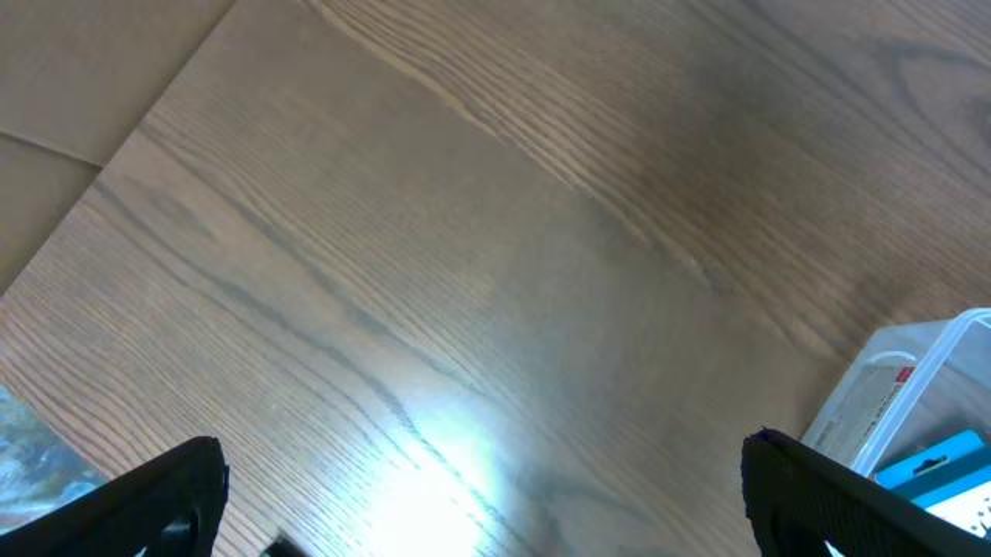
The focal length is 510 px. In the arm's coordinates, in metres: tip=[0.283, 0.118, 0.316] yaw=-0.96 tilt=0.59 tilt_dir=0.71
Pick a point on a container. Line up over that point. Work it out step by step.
Container: pixel (909, 396)
Going straight down, the gripper lands at: (522, 370)
Error right in the picture ≈ 0.238 m
Error up in the picture ≈ -0.008 m
Picture right, in the arm's axes = (cos(yaw), sin(yaw)) = (cos(-0.96), sin(-0.96)) = (0.574, -0.819)
Picture up, in the arm's axes = (-sin(yaw), cos(yaw)) = (0.819, 0.574)
Move = error right × picture right + error up × picture up = 0.238 × (0.574, -0.819) + (-0.008) × (0.819, 0.574) = (0.130, -0.200) m
Target = tip + move = (0.283, 0.118) + (0.130, -0.200) = (0.413, -0.082) m
Distance to move = √(0.130² + (-0.200)²) = 0.239 m
Lined up already (within 0.02 m)? 0.239 ≥ 0.02, so no
